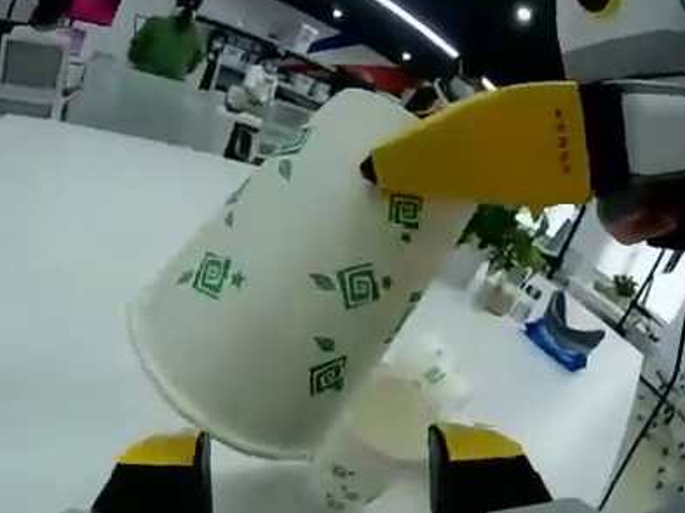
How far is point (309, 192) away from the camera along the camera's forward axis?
0.076m

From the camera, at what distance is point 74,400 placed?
0.636ft

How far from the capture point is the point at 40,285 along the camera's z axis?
0.266 meters

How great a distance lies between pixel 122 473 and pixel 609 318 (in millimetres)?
3803

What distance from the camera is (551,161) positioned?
6.3 centimetres

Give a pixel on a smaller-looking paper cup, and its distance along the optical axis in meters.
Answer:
(377, 435), 0.186 meters

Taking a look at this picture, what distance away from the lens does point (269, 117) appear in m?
2.929

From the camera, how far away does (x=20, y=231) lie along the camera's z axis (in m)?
0.310

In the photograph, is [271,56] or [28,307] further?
[271,56]

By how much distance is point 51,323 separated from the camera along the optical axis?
0.778 feet

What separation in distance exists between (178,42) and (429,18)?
3.225 metres

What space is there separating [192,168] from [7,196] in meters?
0.519

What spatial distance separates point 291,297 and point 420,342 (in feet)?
1.056

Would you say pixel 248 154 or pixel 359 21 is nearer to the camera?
pixel 248 154

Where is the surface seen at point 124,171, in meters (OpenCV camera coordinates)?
(-0.426, -0.169, 0.622)

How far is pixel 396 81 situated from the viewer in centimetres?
584.6

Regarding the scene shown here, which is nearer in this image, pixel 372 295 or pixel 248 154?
pixel 372 295

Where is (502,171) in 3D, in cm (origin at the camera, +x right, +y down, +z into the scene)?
(3.1, -1.6, 6.4)
